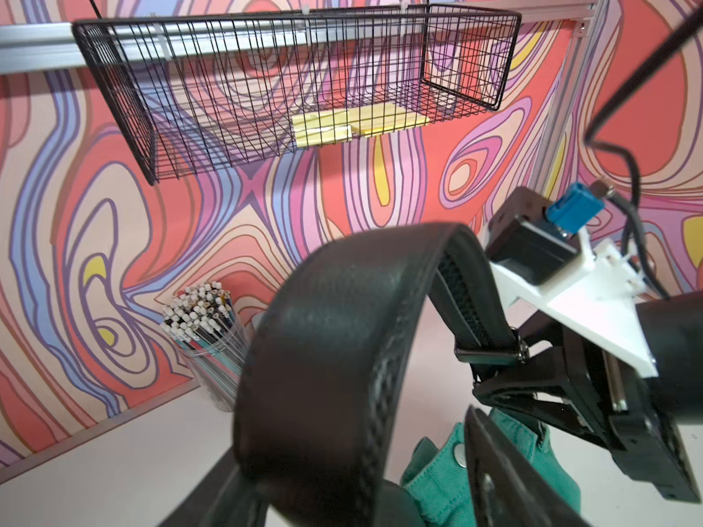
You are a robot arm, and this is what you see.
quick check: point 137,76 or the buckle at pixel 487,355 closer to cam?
I'd say the buckle at pixel 487,355.
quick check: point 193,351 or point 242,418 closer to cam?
I'd say point 242,418.
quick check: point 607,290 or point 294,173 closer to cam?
I'd say point 607,290.
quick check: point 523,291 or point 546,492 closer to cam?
I'd say point 546,492.
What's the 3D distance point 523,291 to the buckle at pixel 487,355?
Estimated: 6.0 centimeters.
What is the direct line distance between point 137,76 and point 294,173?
roughly 20.5 centimeters
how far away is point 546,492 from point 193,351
Straight line: 40.9 centimeters.
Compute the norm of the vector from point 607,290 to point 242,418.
~15.6 centimeters
